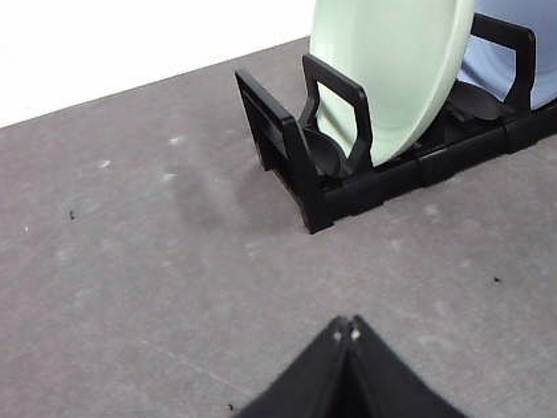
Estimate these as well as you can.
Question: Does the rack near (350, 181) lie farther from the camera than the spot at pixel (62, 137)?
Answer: Nope

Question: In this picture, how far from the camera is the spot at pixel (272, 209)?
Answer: 419 mm

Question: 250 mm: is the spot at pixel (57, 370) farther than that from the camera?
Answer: Yep

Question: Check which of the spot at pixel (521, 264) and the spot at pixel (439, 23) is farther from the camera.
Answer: The spot at pixel (439, 23)

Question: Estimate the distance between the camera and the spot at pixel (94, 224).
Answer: 460 mm

